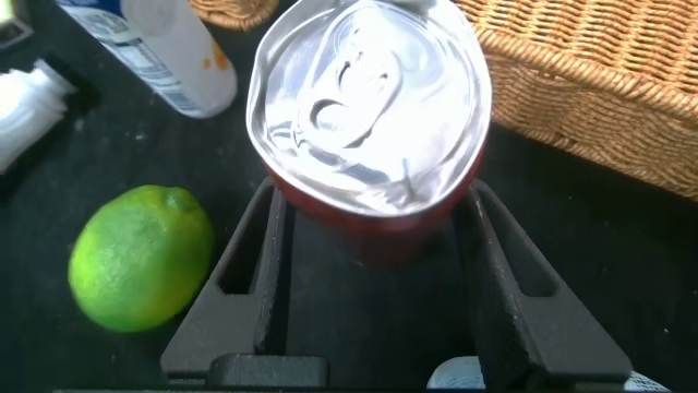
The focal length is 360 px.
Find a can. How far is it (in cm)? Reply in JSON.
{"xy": [369, 98], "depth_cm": 9.4}
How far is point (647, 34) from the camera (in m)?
0.215
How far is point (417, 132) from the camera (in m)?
0.092
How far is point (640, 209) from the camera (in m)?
0.187
